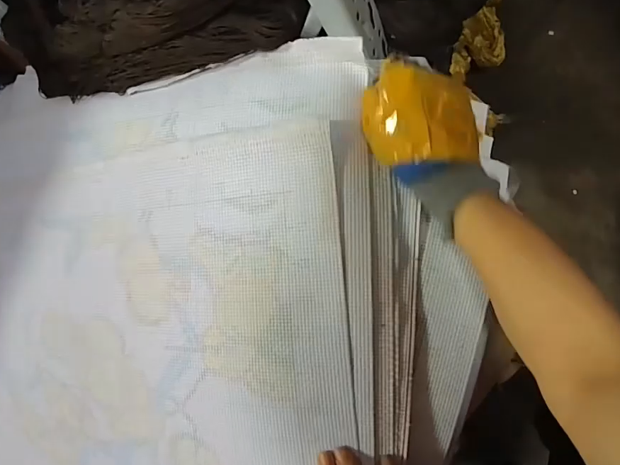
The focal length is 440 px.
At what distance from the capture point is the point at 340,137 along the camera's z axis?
33.7 centimetres

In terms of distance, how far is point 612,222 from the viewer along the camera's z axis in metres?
0.928

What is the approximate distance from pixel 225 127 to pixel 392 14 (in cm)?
18.4

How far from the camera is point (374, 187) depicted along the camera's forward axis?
1.100ft

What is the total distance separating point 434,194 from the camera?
28.9cm

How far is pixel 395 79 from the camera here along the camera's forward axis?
30.0cm

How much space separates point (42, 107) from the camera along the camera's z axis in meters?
0.468

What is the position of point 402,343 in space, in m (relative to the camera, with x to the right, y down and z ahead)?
(0.068, 0.086, 0.321)

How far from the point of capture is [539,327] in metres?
0.246

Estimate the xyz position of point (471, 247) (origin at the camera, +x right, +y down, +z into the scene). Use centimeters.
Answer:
(10.7, 1.2, 27.8)

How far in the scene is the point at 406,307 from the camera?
327mm

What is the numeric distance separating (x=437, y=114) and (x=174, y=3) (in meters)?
0.237

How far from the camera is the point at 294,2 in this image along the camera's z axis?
34.0cm

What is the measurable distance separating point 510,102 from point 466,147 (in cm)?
96.8

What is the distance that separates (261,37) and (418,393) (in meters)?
0.327

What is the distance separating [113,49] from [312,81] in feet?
0.693

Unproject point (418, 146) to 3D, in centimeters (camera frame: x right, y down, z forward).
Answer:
(7.4, -5.9, 29.1)
